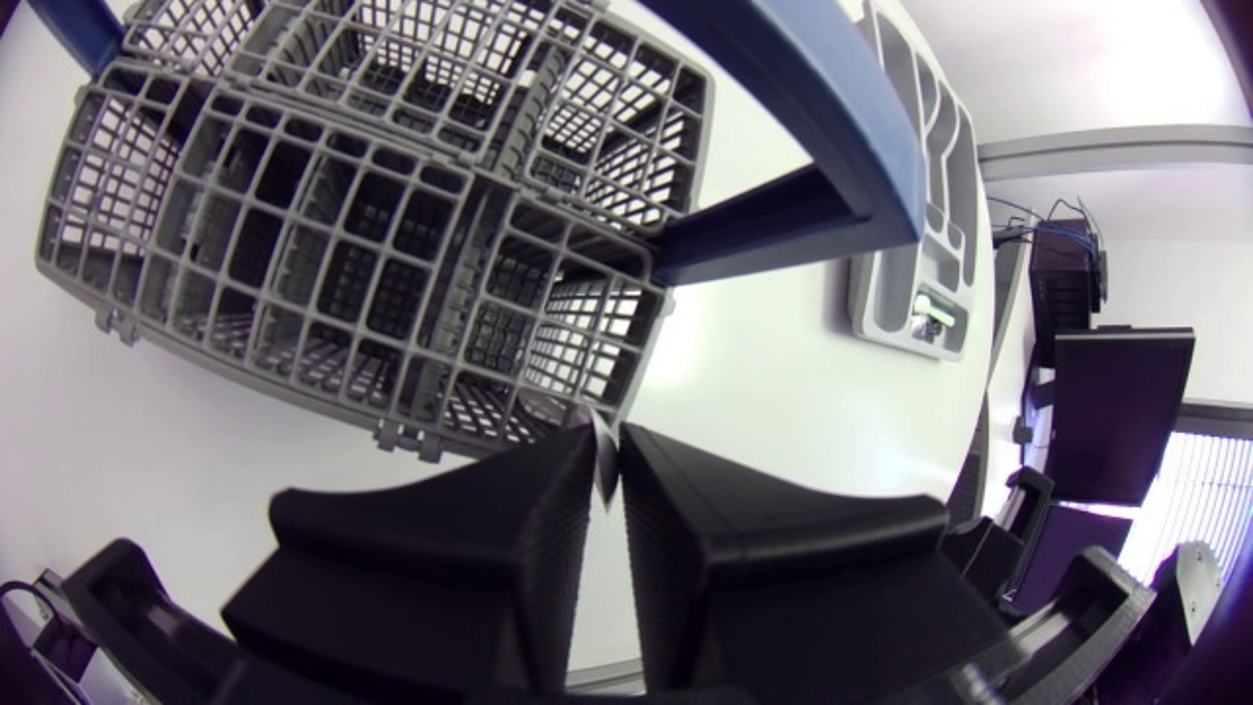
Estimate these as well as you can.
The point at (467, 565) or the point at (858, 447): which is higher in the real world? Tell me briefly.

It's the point at (467, 565).

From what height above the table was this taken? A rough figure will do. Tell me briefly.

The camera is at 0.24 metres.

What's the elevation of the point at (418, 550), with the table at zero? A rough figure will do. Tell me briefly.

Its height is 0.20 metres.

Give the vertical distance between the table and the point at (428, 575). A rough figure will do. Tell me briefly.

It's 0.20 metres up.

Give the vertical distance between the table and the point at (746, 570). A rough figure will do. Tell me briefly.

It's 0.21 metres up.

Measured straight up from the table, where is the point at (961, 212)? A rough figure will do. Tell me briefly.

Its height is 0.03 metres.

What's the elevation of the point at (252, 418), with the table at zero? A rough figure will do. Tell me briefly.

Its height is 0.00 metres.

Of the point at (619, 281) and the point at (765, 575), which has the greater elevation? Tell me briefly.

The point at (765, 575) is higher.

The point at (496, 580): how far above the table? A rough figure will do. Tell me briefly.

Its height is 0.20 metres.

